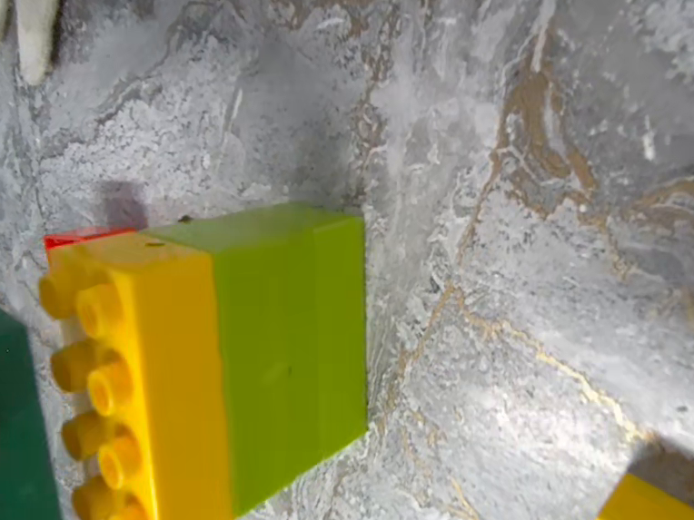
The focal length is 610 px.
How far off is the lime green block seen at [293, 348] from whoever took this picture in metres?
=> 0.163 meters.
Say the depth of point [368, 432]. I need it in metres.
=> 0.190 meters.
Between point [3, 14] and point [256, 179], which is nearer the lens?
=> Point [256, 179].
